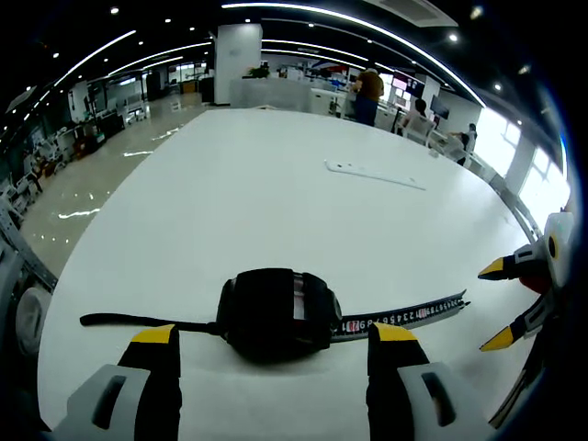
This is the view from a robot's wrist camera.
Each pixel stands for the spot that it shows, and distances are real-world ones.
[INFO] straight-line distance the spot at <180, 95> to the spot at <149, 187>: 6240 millimeters
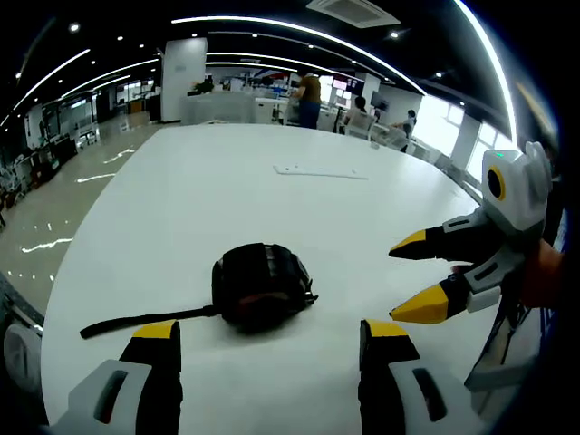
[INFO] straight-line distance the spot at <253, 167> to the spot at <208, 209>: 200 millimeters
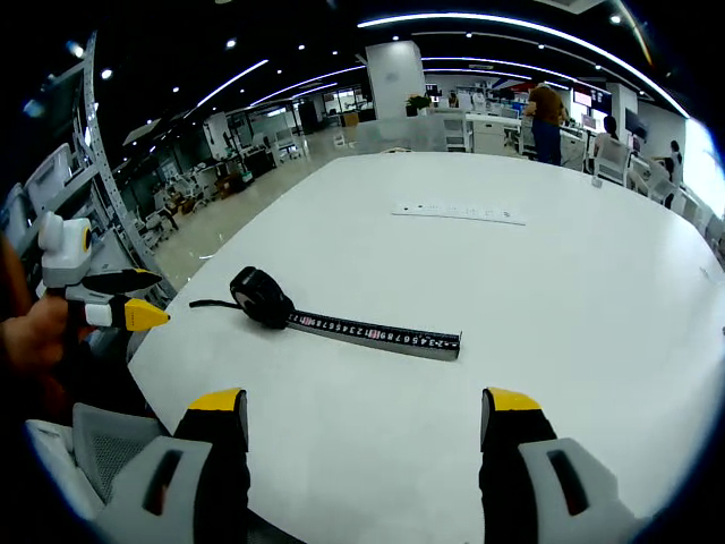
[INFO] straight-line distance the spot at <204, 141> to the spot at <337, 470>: 7023 millimeters
